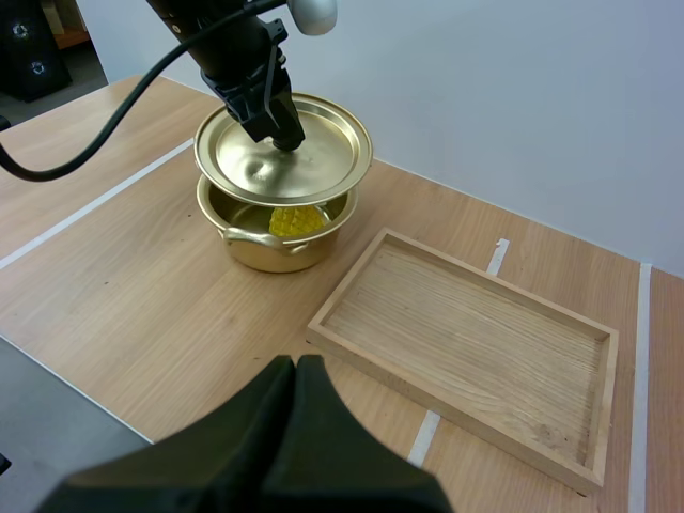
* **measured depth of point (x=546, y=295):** 45.4 centimeters
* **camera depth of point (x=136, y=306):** 40.1 centimeters
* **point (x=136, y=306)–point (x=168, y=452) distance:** 38.5 centimeters
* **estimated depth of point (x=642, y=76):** 38.6 centimeters
